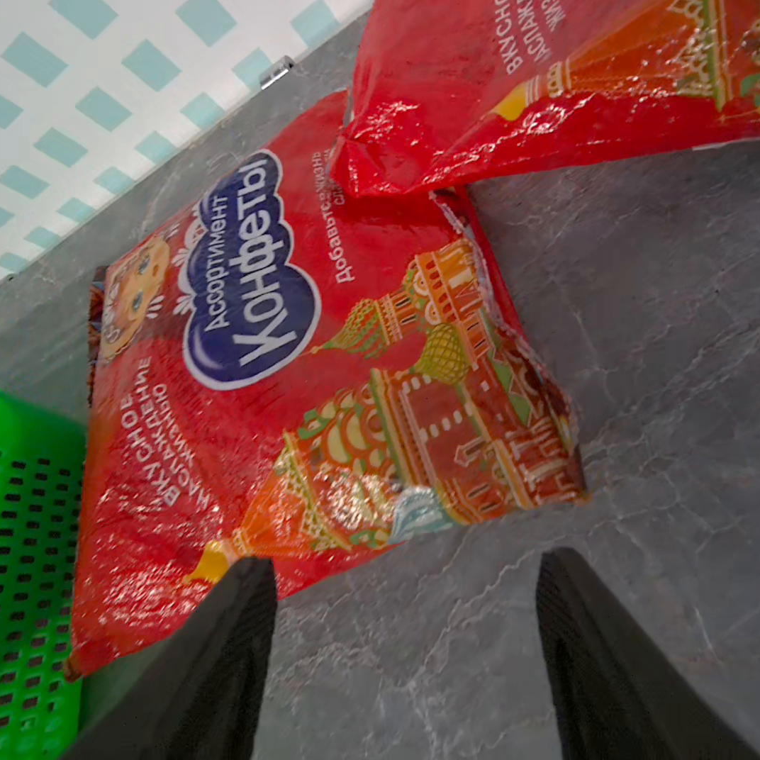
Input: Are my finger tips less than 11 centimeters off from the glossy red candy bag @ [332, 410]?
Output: yep
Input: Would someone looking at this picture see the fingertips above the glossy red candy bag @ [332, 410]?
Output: nope
